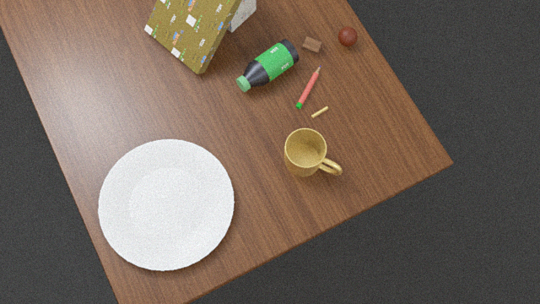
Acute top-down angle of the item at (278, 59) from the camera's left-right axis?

39 degrees

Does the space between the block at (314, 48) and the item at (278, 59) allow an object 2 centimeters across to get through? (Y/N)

Y

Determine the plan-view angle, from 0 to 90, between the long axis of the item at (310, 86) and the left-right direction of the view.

63 degrees

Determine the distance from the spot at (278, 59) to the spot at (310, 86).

8 centimeters

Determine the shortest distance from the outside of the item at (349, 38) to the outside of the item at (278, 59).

10 centimeters

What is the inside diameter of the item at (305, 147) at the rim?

7 centimeters

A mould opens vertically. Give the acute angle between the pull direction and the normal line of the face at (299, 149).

1 degree

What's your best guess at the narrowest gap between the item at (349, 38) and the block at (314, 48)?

3 centimeters

